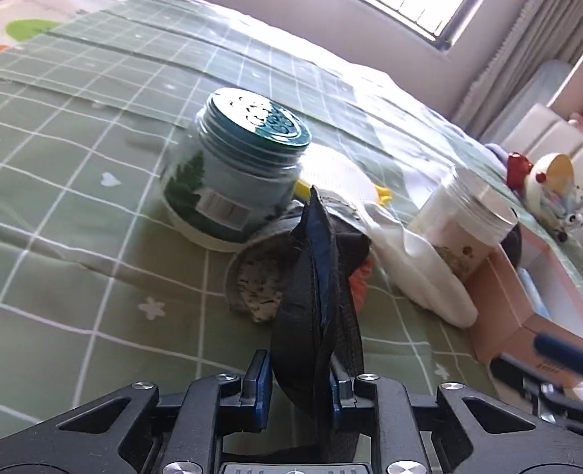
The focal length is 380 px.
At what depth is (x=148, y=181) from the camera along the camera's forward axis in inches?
9.77

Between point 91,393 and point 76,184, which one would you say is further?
point 76,184

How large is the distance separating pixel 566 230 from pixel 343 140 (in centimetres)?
77.4

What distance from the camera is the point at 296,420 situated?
164 millimetres

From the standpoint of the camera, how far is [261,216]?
219 millimetres

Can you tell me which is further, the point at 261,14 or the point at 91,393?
the point at 261,14

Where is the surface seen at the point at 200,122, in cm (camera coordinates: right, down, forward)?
(-5.1, -6.5, 20.3)

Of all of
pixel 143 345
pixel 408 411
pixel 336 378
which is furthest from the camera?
pixel 143 345

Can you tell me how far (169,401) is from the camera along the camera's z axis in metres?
0.088

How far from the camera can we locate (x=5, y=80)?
25.3 centimetres

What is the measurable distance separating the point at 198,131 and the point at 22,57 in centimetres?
28.7

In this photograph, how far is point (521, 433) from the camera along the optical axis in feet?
0.201

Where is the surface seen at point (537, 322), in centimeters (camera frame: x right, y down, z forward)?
(19.8, 6.5, 25.4)

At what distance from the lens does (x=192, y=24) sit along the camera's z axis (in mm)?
664

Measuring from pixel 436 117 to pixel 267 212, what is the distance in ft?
3.791

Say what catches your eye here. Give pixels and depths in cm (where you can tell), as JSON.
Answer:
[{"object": "grey patterned cloth", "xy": [257, 284], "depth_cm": 20.8}, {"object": "white-lidded jar", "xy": [466, 221], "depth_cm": 27.8}, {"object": "green-lidded jar", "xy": [238, 176], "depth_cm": 20.1}, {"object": "black mesh pouch", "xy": [316, 318]}]

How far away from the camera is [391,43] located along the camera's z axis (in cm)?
193.6

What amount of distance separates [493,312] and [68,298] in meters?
0.307
